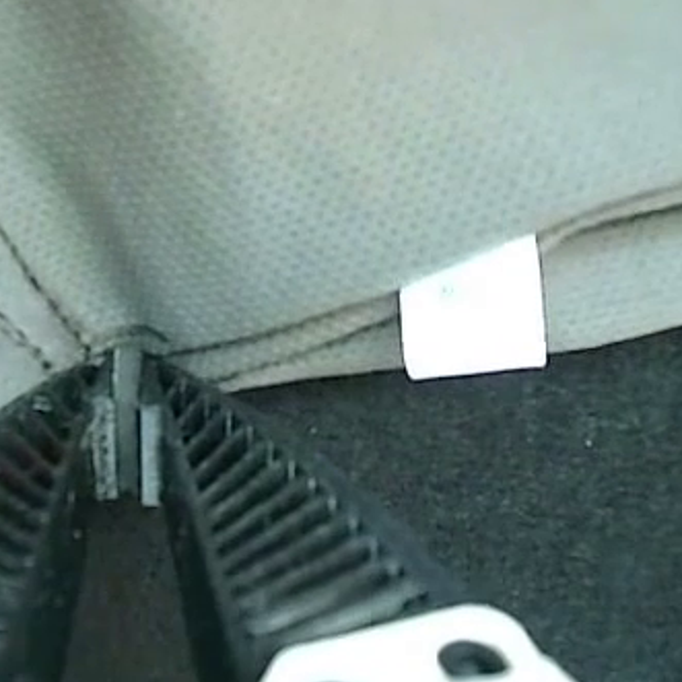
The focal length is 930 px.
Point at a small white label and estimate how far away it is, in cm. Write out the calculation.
Location: (472, 308)
Edge pixels: (400, 315), (543, 300)
Span in the image = √((543 - 400)² + (315 - 300)²) = 144 px
Physical span ≈ 2.5 cm
Distance = focal length × physical span / span in the image = 930 × 2.5 / 144 = 16.1 cm
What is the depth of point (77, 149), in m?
0.146
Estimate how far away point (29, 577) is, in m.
0.101
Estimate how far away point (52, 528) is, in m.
0.111
